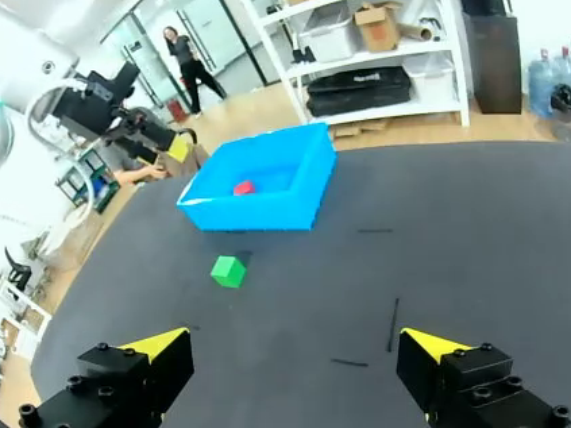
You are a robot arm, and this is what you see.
Q1. Exceeds 7.1 centimeters in width: the green cube? Write 1 for yes and 0 for no.
A1. 0

Q2. Checking: how far is the green cube from my camera right now? In centimeters, please.
A2. 35.6

